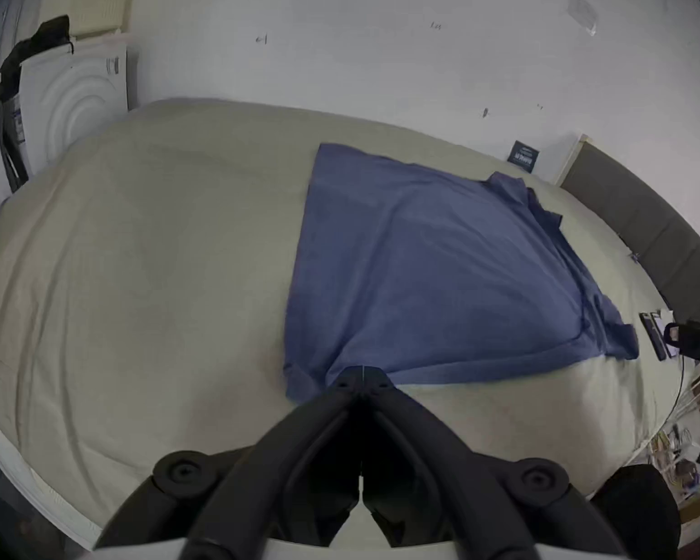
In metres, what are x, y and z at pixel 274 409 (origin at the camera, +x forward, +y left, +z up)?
(0.172, 0.057, -0.096)

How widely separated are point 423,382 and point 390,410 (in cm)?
15.5

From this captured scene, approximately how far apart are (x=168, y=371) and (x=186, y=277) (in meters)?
0.096

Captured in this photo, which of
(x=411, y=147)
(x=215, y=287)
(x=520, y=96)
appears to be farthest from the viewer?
(x=520, y=96)

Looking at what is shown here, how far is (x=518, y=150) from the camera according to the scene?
0.978 meters

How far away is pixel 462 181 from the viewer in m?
0.537

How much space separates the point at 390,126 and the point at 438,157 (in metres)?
0.333

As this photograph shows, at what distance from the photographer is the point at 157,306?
19.6 centimetres

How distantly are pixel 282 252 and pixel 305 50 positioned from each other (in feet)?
3.057

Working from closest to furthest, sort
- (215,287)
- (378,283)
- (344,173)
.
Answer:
(215,287) → (378,283) → (344,173)

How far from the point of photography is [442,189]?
451 millimetres

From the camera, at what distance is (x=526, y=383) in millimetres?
224

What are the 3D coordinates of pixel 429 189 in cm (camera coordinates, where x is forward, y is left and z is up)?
(43.8, -14.5, 16.6)

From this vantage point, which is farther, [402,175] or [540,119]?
[540,119]

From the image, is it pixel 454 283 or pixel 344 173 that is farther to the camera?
pixel 344 173

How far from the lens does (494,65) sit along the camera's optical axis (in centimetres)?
69.4

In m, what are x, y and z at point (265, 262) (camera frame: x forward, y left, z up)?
(0.260, 0.088, 0.017)

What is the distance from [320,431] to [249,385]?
13.2 centimetres

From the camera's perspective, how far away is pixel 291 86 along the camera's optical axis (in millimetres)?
805

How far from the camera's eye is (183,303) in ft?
0.675

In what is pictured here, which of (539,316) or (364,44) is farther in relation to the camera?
(364,44)

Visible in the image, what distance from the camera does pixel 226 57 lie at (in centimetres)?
68.0

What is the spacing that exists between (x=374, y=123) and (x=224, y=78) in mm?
651
